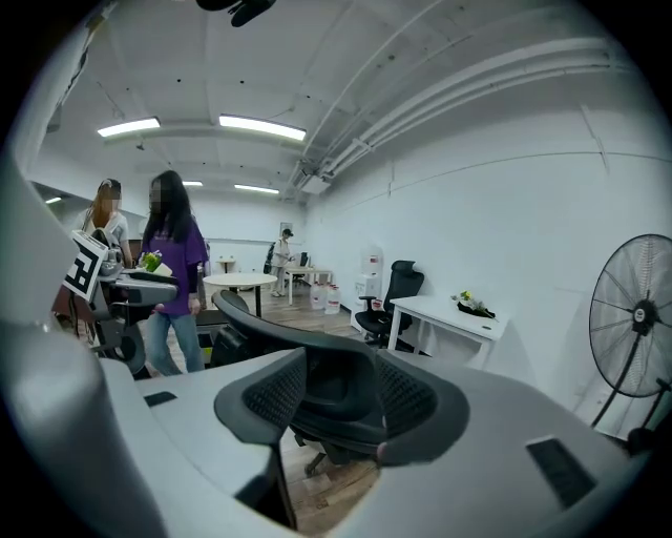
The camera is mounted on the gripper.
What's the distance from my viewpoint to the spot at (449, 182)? Its depth is about 1.57 m.
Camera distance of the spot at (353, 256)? Approximately 3.40 m.
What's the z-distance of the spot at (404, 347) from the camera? Approximately 2.08 m.
